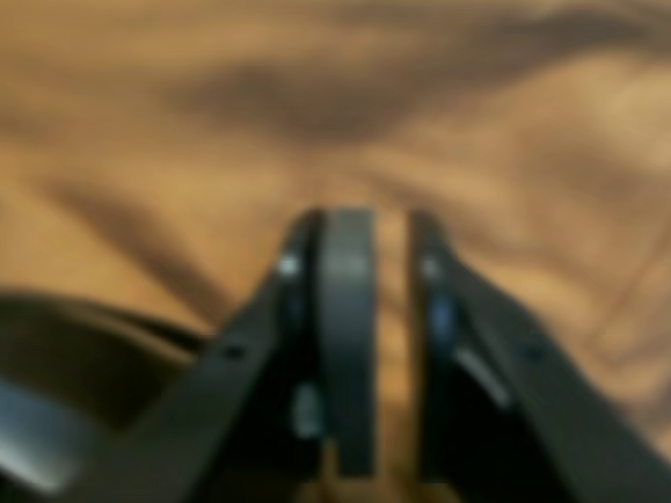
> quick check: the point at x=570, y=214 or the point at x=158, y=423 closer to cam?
the point at x=158, y=423
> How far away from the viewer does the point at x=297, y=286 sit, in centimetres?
9.8 cm
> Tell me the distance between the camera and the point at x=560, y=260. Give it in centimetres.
15.0 cm
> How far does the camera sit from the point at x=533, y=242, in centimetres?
15.2 cm
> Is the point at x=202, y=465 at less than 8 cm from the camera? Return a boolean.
true
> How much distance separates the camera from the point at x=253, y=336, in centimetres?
8.8 cm
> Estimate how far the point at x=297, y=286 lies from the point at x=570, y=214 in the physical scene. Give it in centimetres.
8.5 cm
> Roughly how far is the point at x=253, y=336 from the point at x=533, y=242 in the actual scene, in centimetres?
8.9 cm
